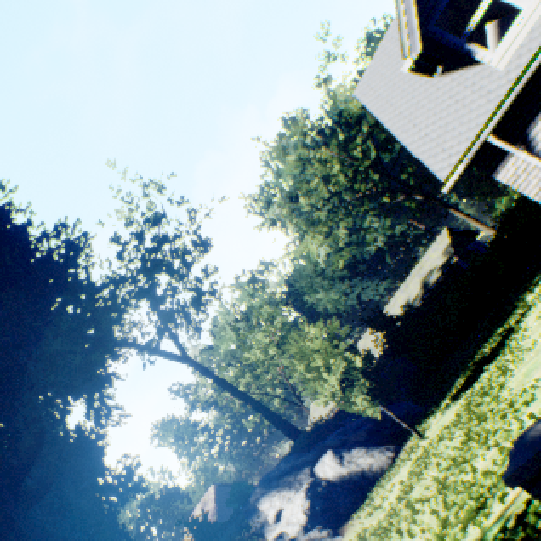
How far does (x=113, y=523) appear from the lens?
45673 mm

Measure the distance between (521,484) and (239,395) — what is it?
27.5 m

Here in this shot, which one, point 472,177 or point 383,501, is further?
point 472,177

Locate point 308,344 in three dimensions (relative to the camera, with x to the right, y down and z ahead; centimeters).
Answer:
(114, 250, 1805)

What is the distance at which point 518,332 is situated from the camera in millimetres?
16399

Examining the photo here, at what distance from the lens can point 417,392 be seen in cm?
3225

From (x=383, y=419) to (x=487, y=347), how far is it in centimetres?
496

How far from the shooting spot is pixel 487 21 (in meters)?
21.0

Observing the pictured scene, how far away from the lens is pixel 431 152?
13.7 m

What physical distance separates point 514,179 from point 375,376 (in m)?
7.31

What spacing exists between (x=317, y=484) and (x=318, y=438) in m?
6.41

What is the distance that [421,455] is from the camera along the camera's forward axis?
1455 centimetres

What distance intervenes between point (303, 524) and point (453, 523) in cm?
992

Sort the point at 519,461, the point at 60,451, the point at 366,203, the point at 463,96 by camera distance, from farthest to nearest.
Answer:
the point at 366,203 > the point at 60,451 > the point at 463,96 > the point at 519,461

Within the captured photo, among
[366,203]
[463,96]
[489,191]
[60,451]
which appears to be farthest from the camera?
[489,191]

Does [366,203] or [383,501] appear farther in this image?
[366,203]

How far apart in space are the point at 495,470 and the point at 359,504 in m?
10.4

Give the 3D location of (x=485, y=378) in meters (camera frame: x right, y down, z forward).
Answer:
(5.47, 2.97, 15.32)

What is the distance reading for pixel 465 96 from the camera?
1335 centimetres

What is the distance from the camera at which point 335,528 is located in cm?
1658

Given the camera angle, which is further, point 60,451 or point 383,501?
point 60,451

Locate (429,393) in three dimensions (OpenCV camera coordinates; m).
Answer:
(6.94, 5.75, 25.73)

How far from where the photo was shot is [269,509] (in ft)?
58.9
